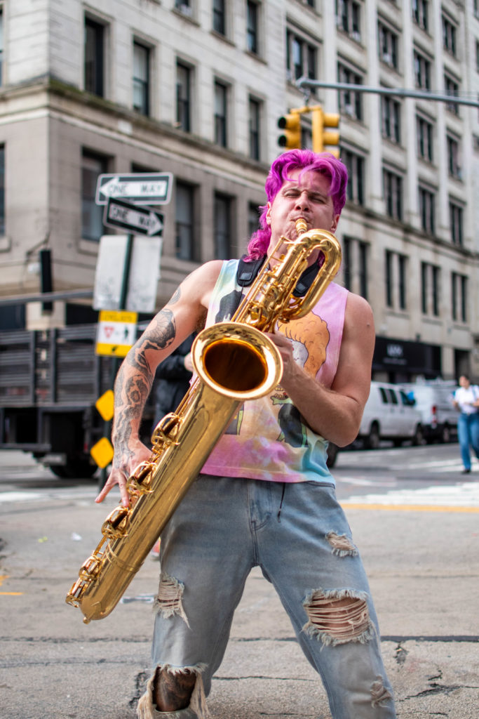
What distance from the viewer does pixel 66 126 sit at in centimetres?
2131

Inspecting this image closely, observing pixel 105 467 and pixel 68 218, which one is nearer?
pixel 105 467

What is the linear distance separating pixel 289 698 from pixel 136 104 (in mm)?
22870

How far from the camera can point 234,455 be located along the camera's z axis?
94.0 inches

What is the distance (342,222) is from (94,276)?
15993 millimetres

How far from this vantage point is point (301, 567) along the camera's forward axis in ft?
7.54

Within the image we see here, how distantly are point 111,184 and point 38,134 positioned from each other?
1280cm

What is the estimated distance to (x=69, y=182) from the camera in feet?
70.0

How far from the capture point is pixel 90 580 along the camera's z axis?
2.41 meters

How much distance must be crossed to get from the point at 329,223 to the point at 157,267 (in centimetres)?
700

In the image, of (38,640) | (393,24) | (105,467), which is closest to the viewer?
(38,640)

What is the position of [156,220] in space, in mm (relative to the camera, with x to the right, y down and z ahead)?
(-955, -1593, 9305)

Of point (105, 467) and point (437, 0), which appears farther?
point (437, 0)

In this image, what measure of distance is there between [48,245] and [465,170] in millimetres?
33245

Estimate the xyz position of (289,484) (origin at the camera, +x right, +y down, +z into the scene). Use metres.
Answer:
(0.15, 0.37, 2.38)

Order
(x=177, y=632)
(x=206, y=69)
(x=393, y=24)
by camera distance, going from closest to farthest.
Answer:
(x=177, y=632) → (x=206, y=69) → (x=393, y=24)

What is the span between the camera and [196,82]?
2628 centimetres

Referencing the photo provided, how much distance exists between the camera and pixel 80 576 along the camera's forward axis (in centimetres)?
246

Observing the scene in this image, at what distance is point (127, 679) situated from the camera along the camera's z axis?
12.3ft

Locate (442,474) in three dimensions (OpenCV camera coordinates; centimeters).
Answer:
(366, 207, 1467)

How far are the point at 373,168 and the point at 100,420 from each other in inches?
1113

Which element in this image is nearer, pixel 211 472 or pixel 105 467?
pixel 211 472

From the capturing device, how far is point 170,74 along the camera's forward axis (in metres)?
25.1
